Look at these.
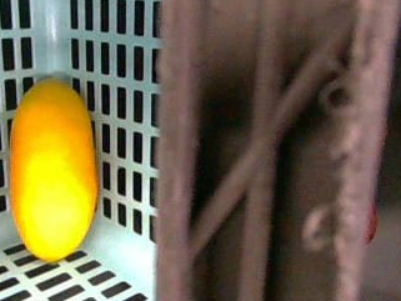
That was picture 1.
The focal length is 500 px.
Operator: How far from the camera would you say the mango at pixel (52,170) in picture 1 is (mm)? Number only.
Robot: 291
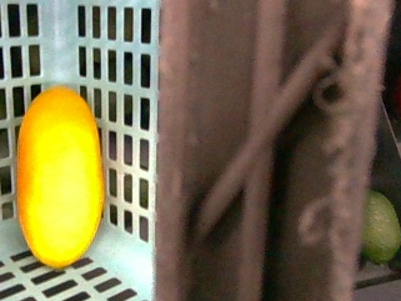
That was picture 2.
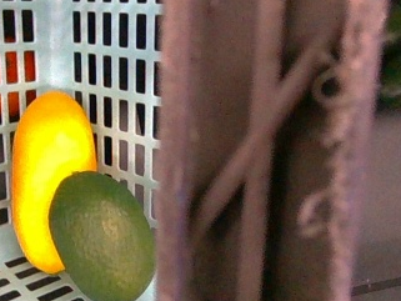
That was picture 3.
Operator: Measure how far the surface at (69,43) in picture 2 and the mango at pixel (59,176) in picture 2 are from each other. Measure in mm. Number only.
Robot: 87
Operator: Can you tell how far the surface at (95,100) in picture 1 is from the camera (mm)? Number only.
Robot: 310
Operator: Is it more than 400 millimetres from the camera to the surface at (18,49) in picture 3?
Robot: no
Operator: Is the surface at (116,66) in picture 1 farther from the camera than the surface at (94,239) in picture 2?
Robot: no
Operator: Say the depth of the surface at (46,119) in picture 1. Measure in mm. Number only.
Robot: 294
